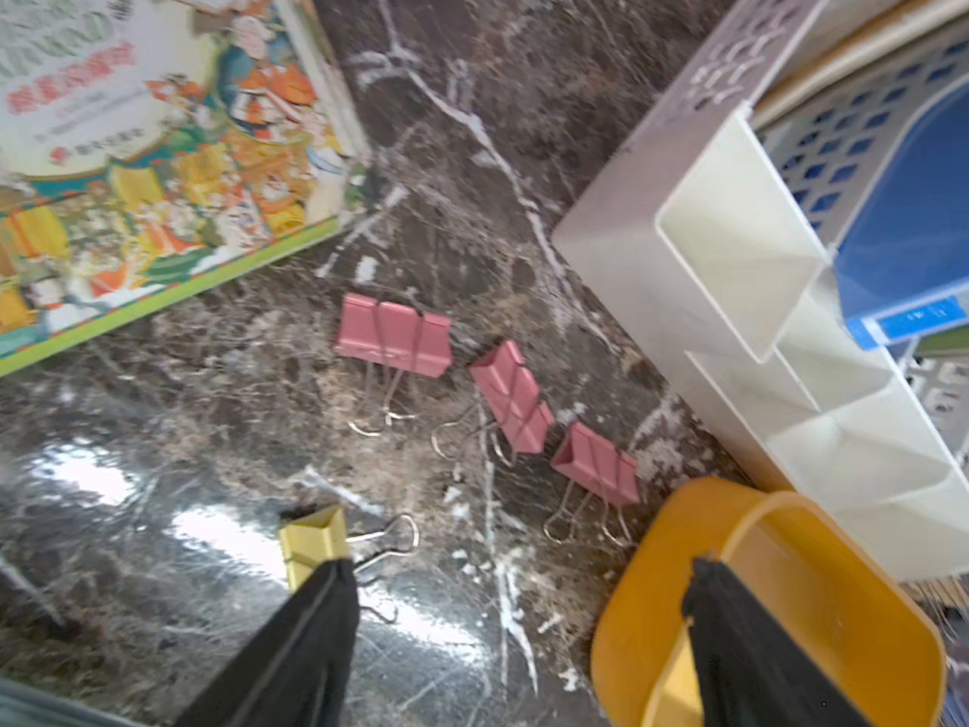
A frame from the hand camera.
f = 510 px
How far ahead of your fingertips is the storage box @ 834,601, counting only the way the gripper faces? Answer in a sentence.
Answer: Only counting the approach direction, the storage box @ 834,601 is forward of the fingertip plane by 0.178 m.
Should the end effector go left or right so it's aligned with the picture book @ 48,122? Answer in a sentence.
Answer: With the gripper as reference, the picture book @ 48,122 sits to the left.
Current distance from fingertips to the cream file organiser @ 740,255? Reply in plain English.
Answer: Straight-line range from the fingertips to the cream file organiser @ 740,255: 0.227 m.
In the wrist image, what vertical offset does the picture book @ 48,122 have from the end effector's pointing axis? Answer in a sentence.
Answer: To line the gripper up with the picture book @ 48,122 in its own frame, it must move 0.058 m up.
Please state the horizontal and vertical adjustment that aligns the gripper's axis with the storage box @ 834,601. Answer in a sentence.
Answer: To line the gripper up with the storage box @ 834,601 in its own frame, it should move 0.233 m right and 0.268 m down.
